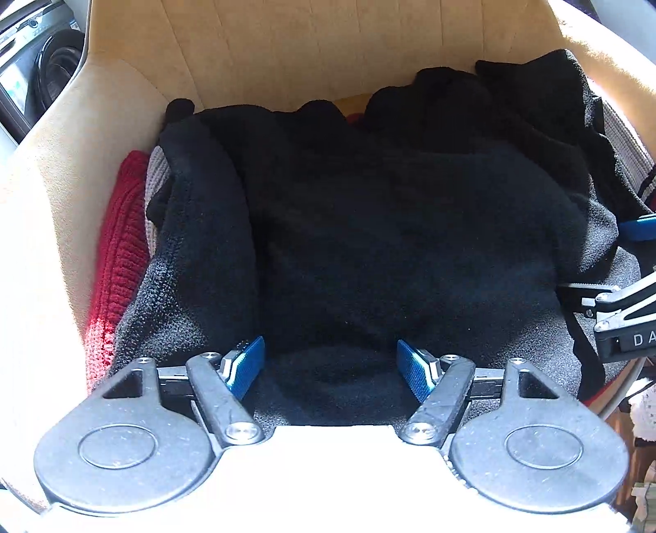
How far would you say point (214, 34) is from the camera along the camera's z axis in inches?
7.35

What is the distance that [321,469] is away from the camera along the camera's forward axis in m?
0.050

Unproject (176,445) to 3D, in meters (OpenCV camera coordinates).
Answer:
(-0.032, 0.037, 0.052)

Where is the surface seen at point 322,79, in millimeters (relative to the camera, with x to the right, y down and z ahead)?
(-6, -185, 255)

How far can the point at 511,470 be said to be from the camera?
0.139 ft

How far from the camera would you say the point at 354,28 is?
0.688 feet

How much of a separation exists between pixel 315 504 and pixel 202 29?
0.297m

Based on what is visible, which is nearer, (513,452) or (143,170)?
(513,452)

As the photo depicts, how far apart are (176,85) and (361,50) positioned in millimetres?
173

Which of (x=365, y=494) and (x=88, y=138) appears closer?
(x=365, y=494)

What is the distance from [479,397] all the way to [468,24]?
322 mm

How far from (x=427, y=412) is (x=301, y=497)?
38 millimetres

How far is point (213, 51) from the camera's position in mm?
200

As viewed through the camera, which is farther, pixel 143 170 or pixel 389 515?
pixel 143 170

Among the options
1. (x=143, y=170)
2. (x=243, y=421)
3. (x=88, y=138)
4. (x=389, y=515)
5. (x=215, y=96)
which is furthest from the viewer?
(x=215, y=96)

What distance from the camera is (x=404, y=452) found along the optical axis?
5.4 centimetres

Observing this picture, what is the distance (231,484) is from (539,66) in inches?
12.30

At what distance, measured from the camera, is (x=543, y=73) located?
16.5 cm

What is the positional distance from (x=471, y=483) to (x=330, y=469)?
0.027 m

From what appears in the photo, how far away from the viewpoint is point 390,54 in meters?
0.237

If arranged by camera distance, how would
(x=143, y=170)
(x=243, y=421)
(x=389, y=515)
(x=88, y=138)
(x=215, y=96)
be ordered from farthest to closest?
(x=215, y=96)
(x=143, y=170)
(x=88, y=138)
(x=243, y=421)
(x=389, y=515)

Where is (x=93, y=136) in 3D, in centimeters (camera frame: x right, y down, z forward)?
(-14.9, -8.6, 13.7)

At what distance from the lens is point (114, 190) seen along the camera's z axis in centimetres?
16.1
